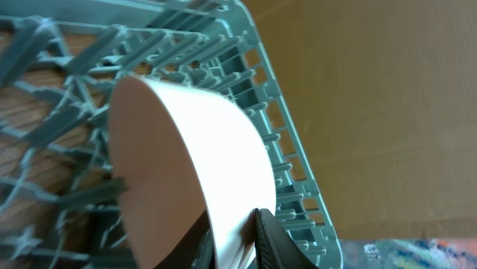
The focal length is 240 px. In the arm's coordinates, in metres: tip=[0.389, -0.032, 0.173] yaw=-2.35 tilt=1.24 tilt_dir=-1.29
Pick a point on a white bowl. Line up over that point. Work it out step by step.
White bowl: pixel (199, 169)
Spot straight below the gripper: (235, 222)
Gap right in the image ≈ -0.028 m
Gap up in the image ≈ 0.011 m
Image right, in the arm's axes = (cos(yaw), sin(yaw)) = (cos(-2.35), sin(-2.35)) = (-0.703, -0.711)
Image up, in the arm's axes = (-sin(yaw), cos(yaw)) = (0.711, -0.703)
Move = gap right × image right + gap up × image up = -0.028 × (-0.703, -0.711) + 0.011 × (0.711, -0.703) = (0.028, 0.012) m
Goal = tip + move = (0.389, -0.032) + (0.028, 0.012) = (0.417, -0.020) m
Distance to move = √(0.028² + 0.012²) = 0.030 m
Lined up already (within 0.02 m)? 0.030 ≥ 0.02, so no
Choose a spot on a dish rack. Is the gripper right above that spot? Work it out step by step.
Dish rack: pixel (214, 41)
Spot straight below the gripper: (235, 222)
Gap right in the image ≈ 0.073 m, after correcting for the viewing angle (in raw pixels, the point is left of the landing spot)
Gap up in the image ≈ 0.249 m
Image right, in the arm's axes = (cos(yaw), sin(yaw)) = (cos(-2.35), sin(-2.35)) = (-0.703, -0.711)
Image up, in the arm's axes = (-sin(yaw), cos(yaw)) = (0.711, -0.703)
Move = gap right × image right + gap up × image up = 0.073 × (-0.703, -0.711) + 0.249 × (0.711, -0.703) = (0.126, -0.227) m
Goal = tip + move = (0.389, -0.032) + (0.126, -0.227) = (0.515, -0.259) m
Distance to move = √(0.126² + (-0.227)²) = 0.260 m
Lined up (within 0.02 m)? 0.260 ≥ 0.02, so no
